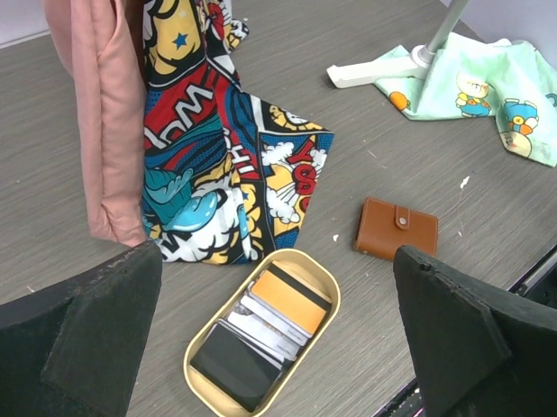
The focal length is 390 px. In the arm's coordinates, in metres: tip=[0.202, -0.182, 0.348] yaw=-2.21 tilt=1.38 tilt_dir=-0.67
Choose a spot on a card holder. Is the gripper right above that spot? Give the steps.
Card holder: pixel (396, 227)
Going straight down, the gripper lands at: (236, 357)
Gap right in the image: about 0.199 m
Gap up in the image: about 0.164 m
Image right, in the arm's axes = (cos(yaw), sin(yaw)) = (cos(-2.21), sin(-2.21)) = (-0.597, -0.803)
Image up, in the arm's axes = (-sin(yaw), cos(yaw)) = (0.803, -0.597)
Move = gap right * image right + gap up * image up = 0.199 * (-0.597, -0.803) + 0.164 * (0.803, -0.597) = (0.013, -0.258) m
Target = tip + move = (0.202, -0.182) + (0.013, -0.258) = (0.215, -0.440) m
Length of the move = sqrt(0.013^2 + (-0.258)^2) = 0.258 m
Lined up (within 0.02 m)? 0.258 >= 0.02, so no
